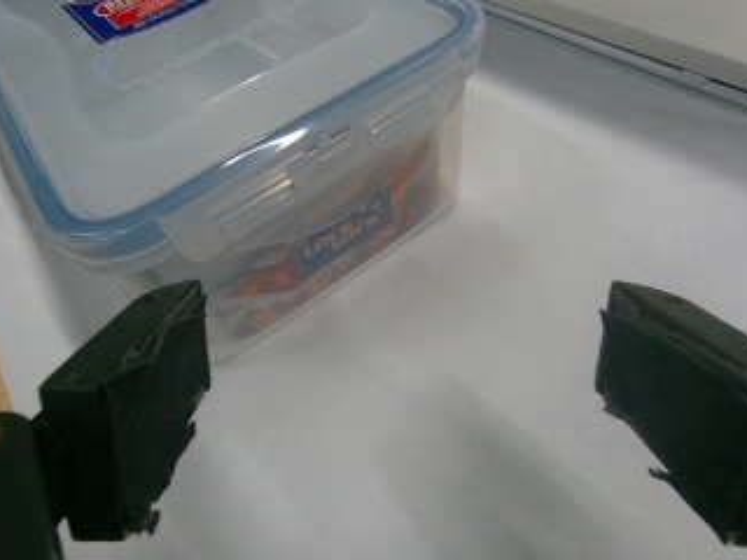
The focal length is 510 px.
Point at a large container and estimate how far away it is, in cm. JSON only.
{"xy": [218, 141], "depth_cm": 11.7}
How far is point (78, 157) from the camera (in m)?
0.121
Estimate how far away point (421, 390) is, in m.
0.148
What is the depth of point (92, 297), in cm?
18.7
